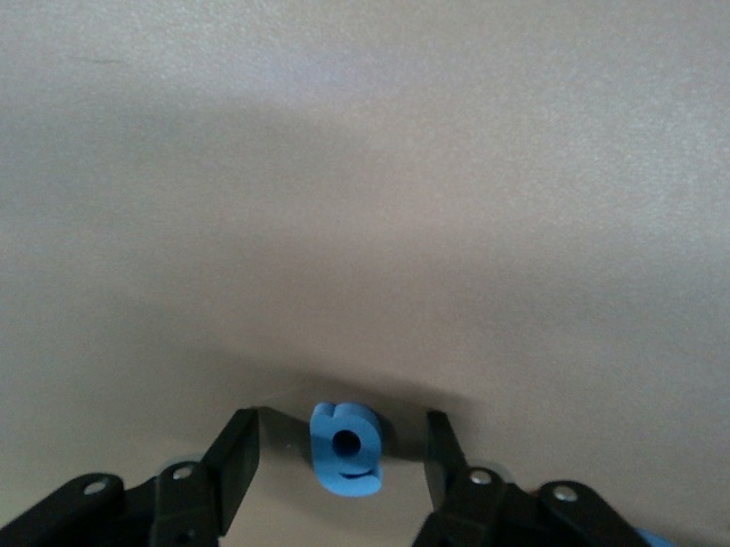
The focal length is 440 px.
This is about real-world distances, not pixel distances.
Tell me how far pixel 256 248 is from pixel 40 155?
0.236 ft

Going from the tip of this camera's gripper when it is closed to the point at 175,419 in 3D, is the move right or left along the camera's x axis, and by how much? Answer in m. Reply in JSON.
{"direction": "left", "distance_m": 0.060}

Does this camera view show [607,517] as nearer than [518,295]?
Yes

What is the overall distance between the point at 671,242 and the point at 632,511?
0.097 metres

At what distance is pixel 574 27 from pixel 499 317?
8.3 cm

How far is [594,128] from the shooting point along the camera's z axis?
0.400ft

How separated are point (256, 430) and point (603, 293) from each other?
123mm

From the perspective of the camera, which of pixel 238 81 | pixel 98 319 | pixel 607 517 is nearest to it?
pixel 607 517

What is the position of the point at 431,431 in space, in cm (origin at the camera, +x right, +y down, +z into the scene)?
(2.0, 4.9, 14.2)

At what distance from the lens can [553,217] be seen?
12.9cm

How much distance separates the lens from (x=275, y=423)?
15.6 centimetres

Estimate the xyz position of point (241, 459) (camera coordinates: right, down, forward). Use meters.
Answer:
(-0.040, 0.057, 0.138)

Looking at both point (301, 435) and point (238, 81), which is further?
point (301, 435)

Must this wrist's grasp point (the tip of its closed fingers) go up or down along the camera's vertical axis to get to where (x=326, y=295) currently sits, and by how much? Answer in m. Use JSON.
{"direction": "up", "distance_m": 0.057}

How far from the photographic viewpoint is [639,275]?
0.434ft

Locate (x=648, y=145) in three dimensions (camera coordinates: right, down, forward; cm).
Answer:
(7.8, -3.7, 12.2)

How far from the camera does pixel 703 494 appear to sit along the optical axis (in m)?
0.151

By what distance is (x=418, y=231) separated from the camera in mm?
134

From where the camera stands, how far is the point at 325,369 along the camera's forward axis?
0.149 metres

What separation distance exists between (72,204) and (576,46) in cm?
15.6

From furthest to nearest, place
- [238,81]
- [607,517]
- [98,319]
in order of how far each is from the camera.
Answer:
1. [98,319]
2. [238,81]
3. [607,517]

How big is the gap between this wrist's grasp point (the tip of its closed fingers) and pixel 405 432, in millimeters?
27

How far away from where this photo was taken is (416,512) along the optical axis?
162mm

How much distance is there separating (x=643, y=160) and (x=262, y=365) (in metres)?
0.132

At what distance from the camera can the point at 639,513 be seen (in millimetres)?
155

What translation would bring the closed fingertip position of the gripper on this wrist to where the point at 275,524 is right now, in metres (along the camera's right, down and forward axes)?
(-0.025, 0.032, 0.004)

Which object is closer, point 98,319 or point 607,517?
point 607,517
